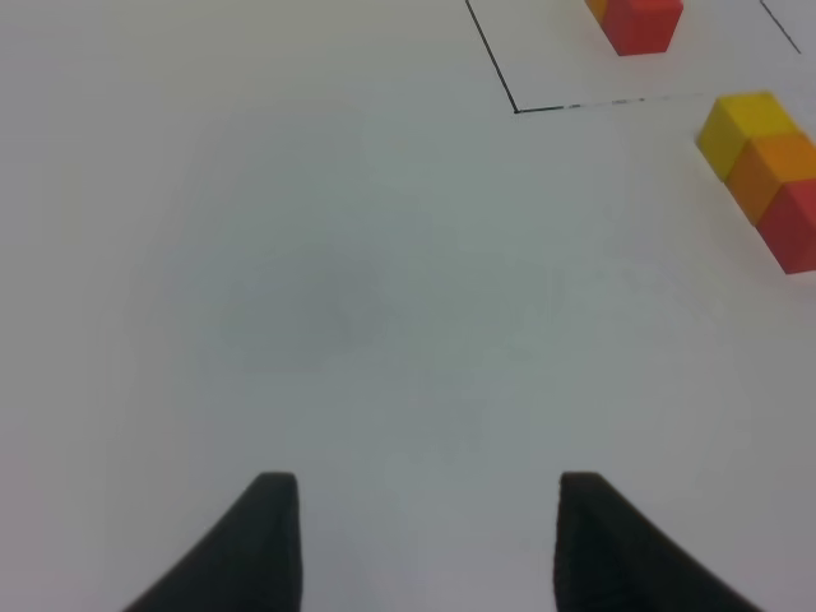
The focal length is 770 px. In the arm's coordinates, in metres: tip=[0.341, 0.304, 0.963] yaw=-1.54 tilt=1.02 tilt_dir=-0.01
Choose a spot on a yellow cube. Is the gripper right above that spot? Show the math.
Yellow cube: at (741, 117)
Spot straight below the gripper: below the picture
Error right in the picture: about 0.220 m
Error up in the picture: about 0.334 m
Picture right, in the arm's axes = (cos(yaw), sin(yaw)) = (cos(-1.54), sin(-1.54)) = (0.031, -1.000)
Picture up, in the arm's axes = (-sin(yaw), cos(yaw)) = (1.000, 0.031)
Move = error right * picture right + error up * picture up = 0.220 * (0.031, -1.000) + 0.334 * (1.000, 0.031) = (0.341, -0.210) m
Target = tip + move = (0.341, 0.304) + (0.341, -0.210) = (0.682, 0.094) m
Distance to move = sqrt(0.341^2 + (-0.210)^2) = 0.400 m
Lined up (within 0.02 m)? 0.400 >= 0.02, so no
